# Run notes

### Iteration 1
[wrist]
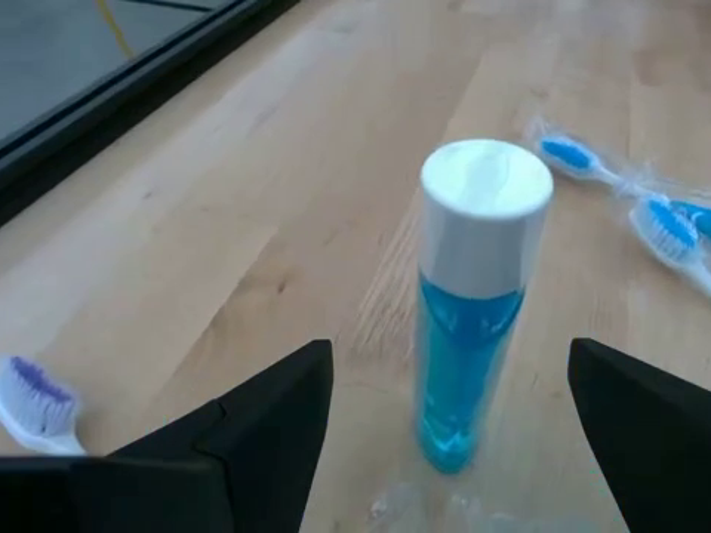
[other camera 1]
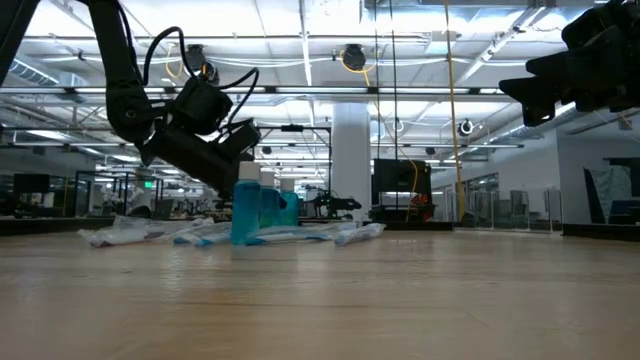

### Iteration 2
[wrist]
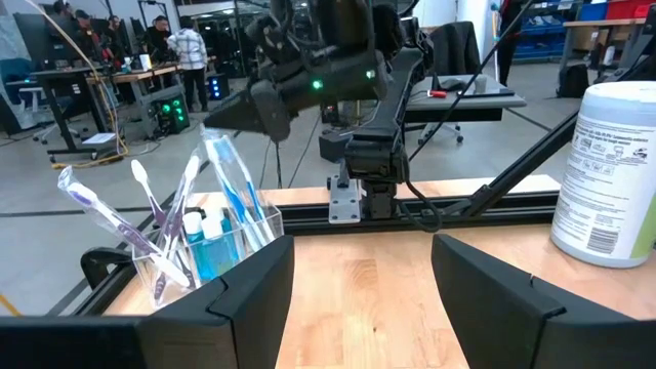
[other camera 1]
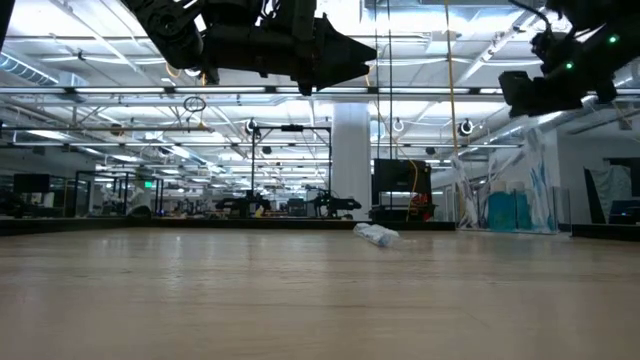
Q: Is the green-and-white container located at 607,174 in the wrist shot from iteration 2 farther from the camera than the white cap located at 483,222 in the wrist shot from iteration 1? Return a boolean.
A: True
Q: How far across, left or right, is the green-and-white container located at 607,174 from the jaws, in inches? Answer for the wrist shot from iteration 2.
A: Right 12.0 inches.
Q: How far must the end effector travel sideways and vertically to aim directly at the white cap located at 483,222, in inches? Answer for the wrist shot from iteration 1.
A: Right 0.1 inches, up 1.4 inches.
